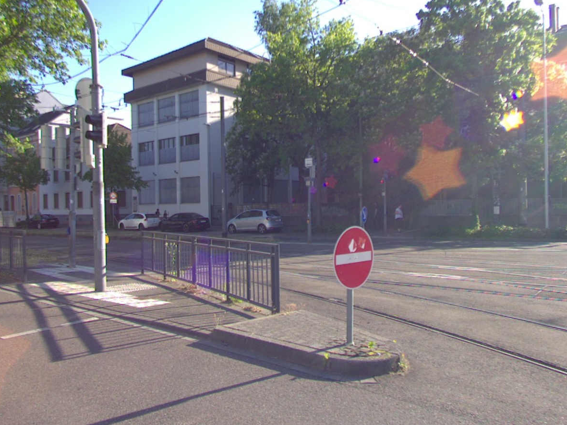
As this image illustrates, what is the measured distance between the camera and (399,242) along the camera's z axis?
69.2ft

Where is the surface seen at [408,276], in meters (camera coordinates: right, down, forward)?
(2.67, 1.33, 10.38)

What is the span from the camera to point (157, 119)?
45150 mm

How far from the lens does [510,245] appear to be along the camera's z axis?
18524 millimetres

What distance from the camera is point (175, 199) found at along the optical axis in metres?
43.5

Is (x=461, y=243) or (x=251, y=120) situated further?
(x=251, y=120)

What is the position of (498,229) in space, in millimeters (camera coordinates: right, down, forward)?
(9845, 760, 22434)

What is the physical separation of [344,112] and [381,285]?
1852 cm

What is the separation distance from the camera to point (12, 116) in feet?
118

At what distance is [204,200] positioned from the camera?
135ft

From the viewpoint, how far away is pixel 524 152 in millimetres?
25442

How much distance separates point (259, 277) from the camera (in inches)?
412

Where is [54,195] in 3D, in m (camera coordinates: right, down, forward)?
(-27.90, -2.03, 57.31)

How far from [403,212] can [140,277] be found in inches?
882

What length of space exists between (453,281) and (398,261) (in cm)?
396

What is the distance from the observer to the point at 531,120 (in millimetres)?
27464

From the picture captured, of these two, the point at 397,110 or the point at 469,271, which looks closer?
the point at 469,271

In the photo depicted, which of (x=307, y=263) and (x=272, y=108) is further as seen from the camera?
(x=272, y=108)

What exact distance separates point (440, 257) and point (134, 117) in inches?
1564

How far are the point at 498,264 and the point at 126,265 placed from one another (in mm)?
9960

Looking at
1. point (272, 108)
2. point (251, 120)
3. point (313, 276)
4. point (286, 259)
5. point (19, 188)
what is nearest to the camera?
point (313, 276)

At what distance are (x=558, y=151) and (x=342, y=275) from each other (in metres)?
21.4

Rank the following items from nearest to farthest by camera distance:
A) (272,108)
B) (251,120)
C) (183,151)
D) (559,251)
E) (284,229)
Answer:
(559,251)
(251,120)
(272,108)
(284,229)
(183,151)
